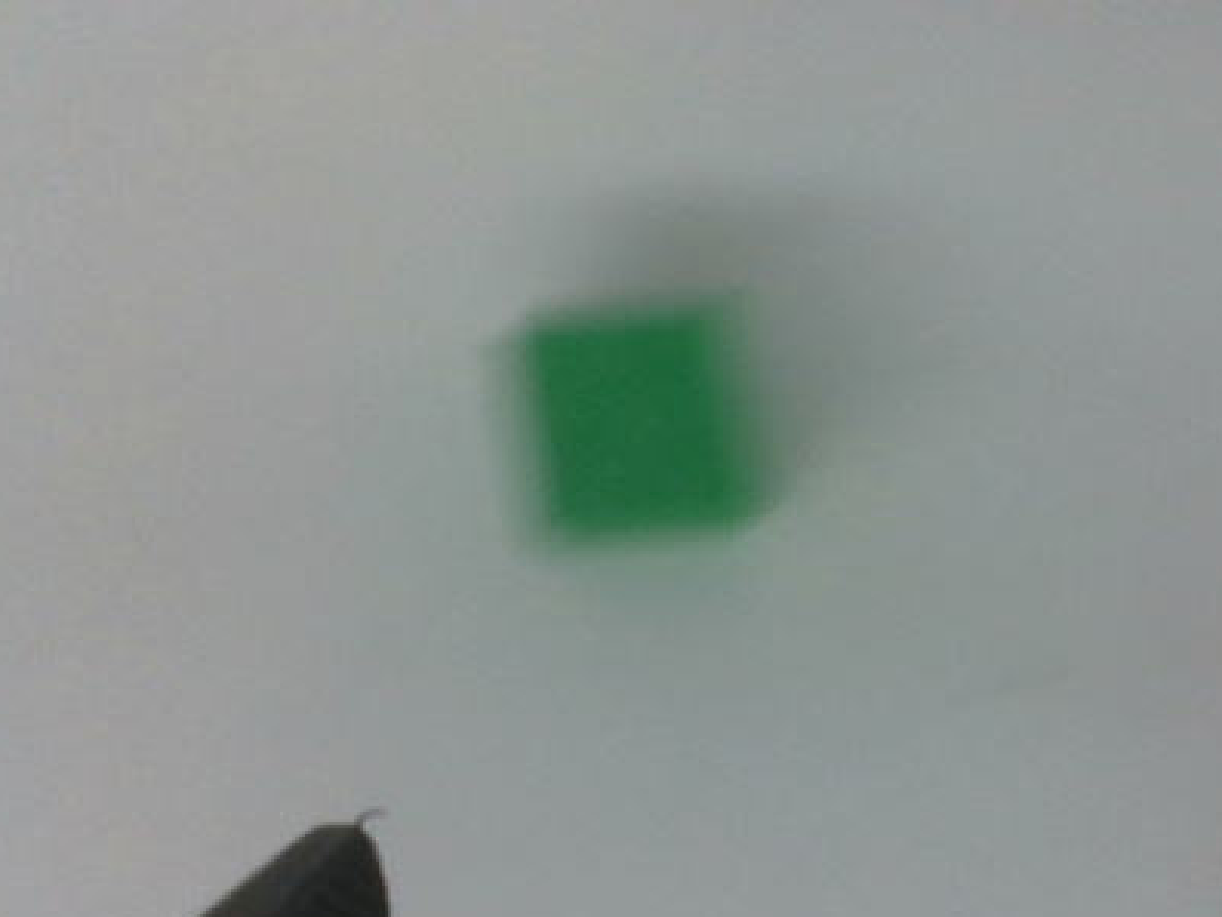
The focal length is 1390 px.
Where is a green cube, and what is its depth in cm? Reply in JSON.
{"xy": [632, 389], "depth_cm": 30.7}
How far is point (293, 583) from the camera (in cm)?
34.8
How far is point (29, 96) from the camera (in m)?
0.356
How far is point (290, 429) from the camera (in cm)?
35.1
